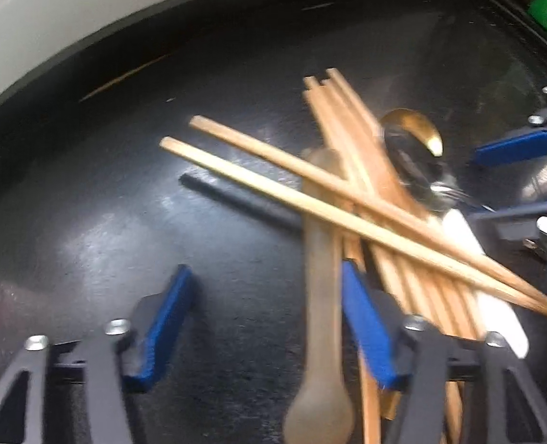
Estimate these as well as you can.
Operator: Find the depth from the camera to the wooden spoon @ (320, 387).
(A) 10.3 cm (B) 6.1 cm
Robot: A
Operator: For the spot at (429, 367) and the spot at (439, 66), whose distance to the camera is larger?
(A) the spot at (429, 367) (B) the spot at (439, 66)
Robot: B
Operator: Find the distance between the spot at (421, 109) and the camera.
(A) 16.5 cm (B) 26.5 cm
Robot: A
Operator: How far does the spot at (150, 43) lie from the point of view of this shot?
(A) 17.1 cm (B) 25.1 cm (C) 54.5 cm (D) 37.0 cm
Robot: A
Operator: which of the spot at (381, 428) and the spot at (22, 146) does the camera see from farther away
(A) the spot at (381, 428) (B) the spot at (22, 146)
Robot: B
